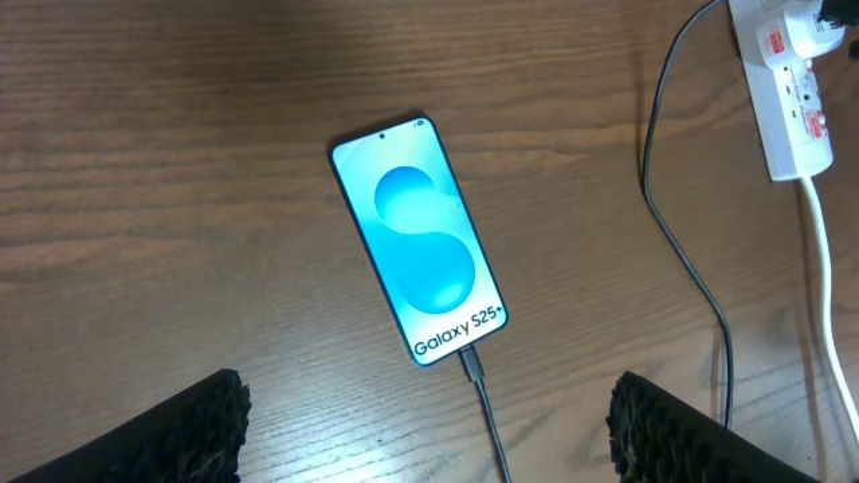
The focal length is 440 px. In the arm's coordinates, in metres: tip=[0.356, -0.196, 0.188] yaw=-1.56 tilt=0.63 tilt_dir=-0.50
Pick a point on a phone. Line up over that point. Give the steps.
Phone: at (389, 160)
Where the gripper would land: (327, 317)
Gap right in the image ≈ 0.036 m
Gap up in the image ≈ 0.103 m
Image right, in the arm's axes = (cos(yaw), sin(yaw)) = (cos(-1.56), sin(-1.56)) = (0.011, -1.000)
Image up, in the arm's axes = (-sin(yaw), cos(yaw)) = (1.000, 0.011)
Move = gap right × image right + gap up × image up = 0.036 × (0.011, -1.000) + 0.103 × (1.000, 0.011) = (0.103, -0.035) m
Goal = tip + move = (0.356, -0.196) + (0.103, -0.035) = (0.459, -0.231) m
Distance to move = √(0.103² + (-0.035)²) = 0.109 m
Lined up to begin with (within 0.02 m)? 0.109 ≥ 0.02, so no
